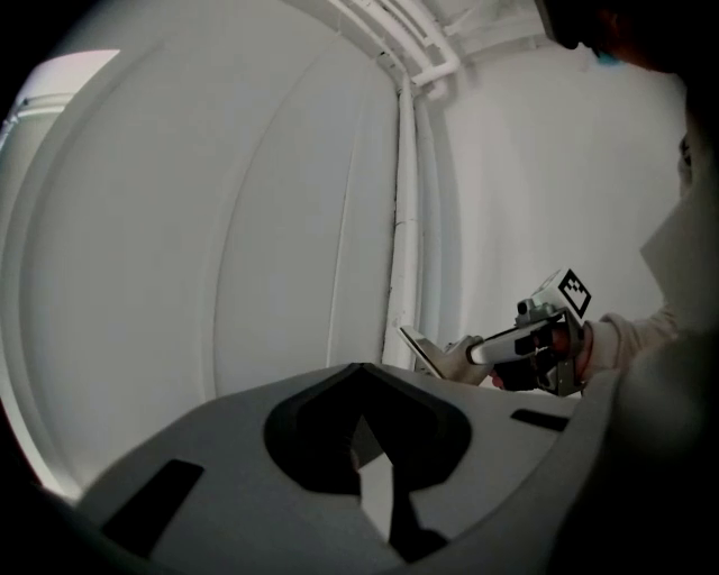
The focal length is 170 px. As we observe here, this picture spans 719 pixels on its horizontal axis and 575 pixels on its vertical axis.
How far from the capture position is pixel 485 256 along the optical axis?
0.75 metres

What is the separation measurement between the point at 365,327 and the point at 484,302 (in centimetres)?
64.2

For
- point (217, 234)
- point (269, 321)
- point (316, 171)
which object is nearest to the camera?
point (217, 234)

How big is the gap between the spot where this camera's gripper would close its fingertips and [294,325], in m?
0.32

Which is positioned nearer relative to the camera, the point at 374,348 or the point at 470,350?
the point at 470,350

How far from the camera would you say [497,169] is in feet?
2.28

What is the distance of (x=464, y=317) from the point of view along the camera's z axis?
0.80 meters

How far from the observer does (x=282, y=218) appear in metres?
0.35

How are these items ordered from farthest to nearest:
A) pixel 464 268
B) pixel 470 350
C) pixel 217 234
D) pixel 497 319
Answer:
1. pixel 464 268
2. pixel 497 319
3. pixel 217 234
4. pixel 470 350

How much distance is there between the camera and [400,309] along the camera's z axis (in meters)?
0.55

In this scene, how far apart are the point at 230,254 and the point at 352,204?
361mm

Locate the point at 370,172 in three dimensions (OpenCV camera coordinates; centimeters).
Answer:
(3.6, -40.7, 54.1)

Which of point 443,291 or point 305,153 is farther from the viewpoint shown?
point 443,291

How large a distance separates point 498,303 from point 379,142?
0.92 metres

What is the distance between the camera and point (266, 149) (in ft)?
0.99

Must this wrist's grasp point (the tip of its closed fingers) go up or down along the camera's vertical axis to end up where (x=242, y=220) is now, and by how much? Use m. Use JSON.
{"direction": "up", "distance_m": 0.185}

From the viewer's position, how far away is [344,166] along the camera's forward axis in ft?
1.52

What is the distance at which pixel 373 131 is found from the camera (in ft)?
1.81

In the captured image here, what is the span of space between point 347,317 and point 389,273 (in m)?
0.24

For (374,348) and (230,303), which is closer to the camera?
(230,303)

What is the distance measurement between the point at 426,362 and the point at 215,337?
362mm

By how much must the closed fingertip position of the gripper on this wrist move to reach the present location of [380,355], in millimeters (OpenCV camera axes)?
(67, 204, 486)

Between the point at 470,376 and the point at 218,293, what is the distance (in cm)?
42.5

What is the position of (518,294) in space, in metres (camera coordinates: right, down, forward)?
(0.755, 0.044, 0.635)

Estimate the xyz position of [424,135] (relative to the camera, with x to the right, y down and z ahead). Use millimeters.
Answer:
(386, -908, 786)

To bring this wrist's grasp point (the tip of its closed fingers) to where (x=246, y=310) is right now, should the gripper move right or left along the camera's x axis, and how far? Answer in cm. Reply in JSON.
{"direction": "left", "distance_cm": 23.7}

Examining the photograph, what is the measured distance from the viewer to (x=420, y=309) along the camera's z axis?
26.49 inches
